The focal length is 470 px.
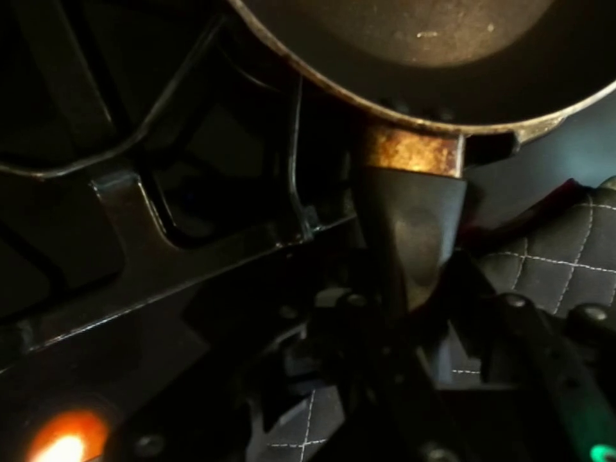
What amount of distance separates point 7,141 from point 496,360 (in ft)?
0.72

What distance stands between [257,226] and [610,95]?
0.732 feet

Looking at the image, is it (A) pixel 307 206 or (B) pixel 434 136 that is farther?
(A) pixel 307 206

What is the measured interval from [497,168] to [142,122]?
0.19 m

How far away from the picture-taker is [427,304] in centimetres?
15.3

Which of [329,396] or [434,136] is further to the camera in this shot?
[329,396]

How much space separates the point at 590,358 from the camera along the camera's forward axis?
0.11 meters

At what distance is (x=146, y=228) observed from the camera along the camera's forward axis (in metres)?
0.21

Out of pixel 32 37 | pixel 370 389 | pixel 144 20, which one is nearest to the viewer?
pixel 370 389

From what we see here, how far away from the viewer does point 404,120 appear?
14.4 cm

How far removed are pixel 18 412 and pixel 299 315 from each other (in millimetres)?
190

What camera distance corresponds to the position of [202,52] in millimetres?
181

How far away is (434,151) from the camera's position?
15.3 cm

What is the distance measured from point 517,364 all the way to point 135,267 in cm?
16.2

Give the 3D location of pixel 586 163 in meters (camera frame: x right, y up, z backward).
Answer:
(0.164, 0.040, -0.273)

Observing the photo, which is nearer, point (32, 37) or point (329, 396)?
point (32, 37)

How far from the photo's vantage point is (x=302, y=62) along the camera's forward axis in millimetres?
136

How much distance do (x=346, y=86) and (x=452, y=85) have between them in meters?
0.05

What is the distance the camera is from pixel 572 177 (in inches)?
10.69

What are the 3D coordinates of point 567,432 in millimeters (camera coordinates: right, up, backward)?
(41, -32, -72)

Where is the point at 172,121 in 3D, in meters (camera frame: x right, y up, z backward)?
(-0.064, 0.052, -0.226)

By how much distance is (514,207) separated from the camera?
10.49 inches

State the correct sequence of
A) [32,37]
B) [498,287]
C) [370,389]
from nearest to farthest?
1. [370,389]
2. [32,37]
3. [498,287]
